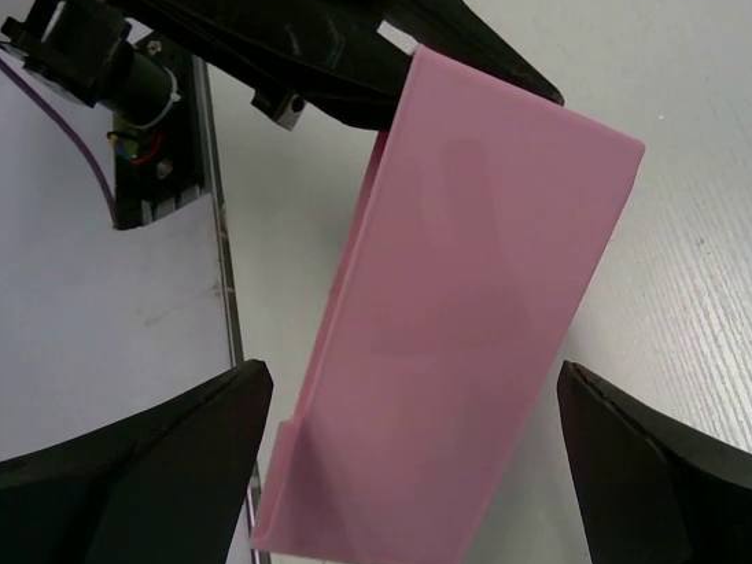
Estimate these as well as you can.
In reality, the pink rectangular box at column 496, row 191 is 74 millimeters wide.
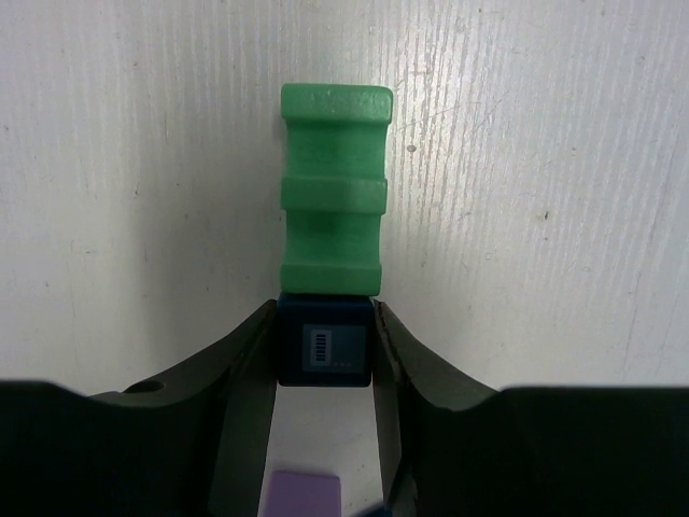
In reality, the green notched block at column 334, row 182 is 29 millimeters wide.
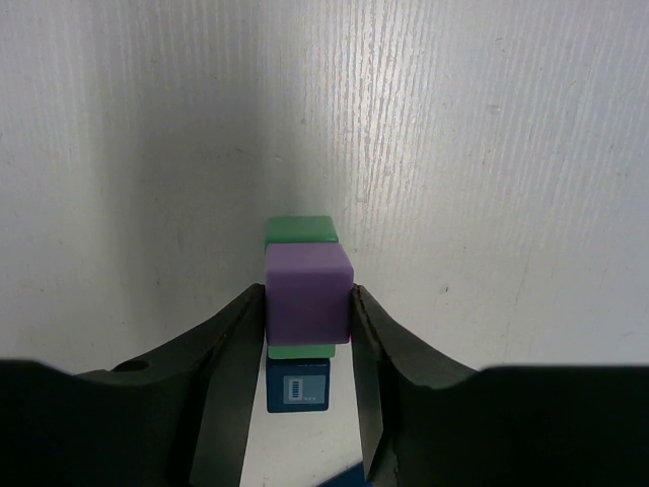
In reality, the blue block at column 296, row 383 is 29 millimeters wide.
